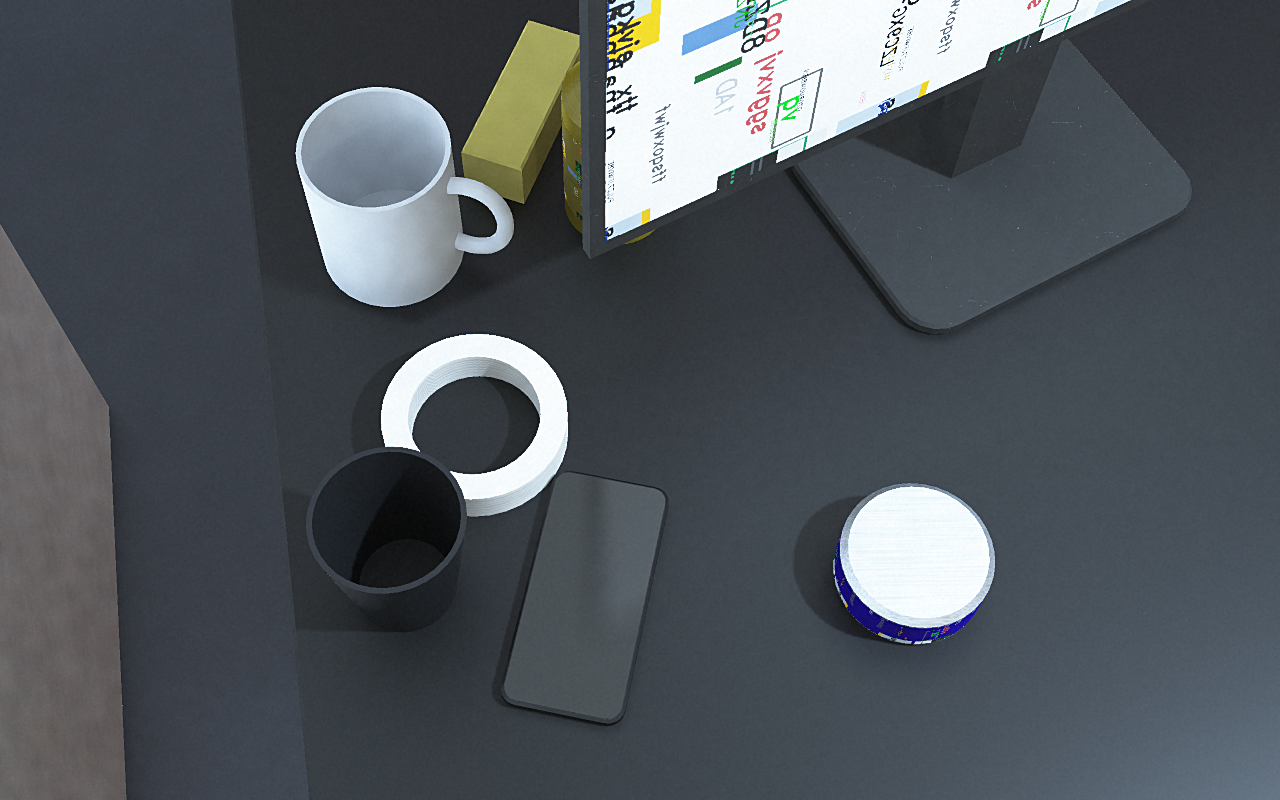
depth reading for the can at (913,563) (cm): 85.3
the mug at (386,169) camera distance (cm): 97.8
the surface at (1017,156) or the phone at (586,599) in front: phone at (586,599)
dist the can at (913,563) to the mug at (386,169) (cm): 40.3
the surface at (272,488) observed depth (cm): 166.7
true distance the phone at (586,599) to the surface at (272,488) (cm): 87.7
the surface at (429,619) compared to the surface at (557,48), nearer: surface at (429,619)
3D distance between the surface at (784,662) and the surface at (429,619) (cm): 19.5
